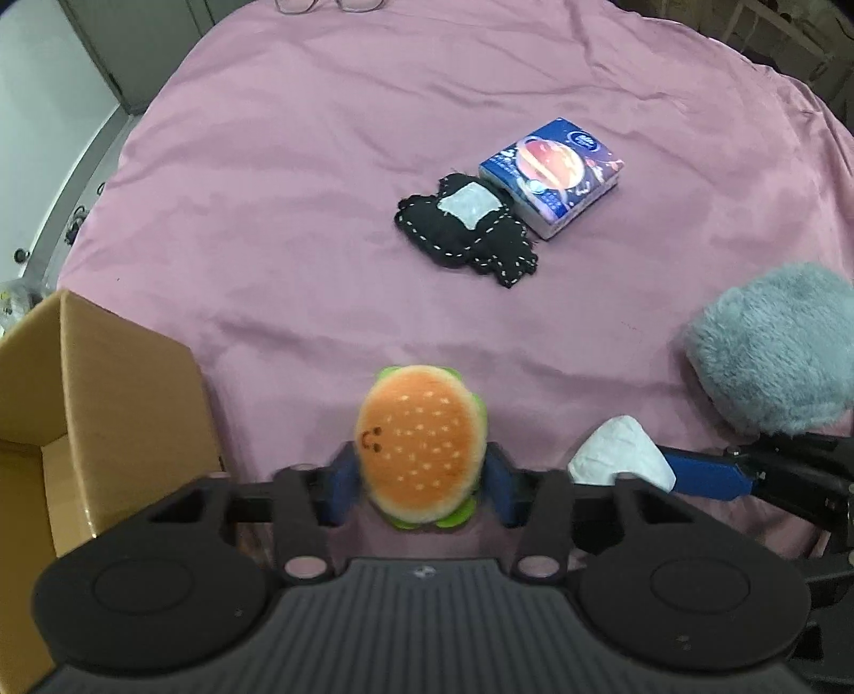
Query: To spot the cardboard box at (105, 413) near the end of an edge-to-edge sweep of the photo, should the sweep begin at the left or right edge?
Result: right
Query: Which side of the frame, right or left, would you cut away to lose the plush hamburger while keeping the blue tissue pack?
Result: left
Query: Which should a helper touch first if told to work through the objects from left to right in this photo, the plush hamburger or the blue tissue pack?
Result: the plush hamburger
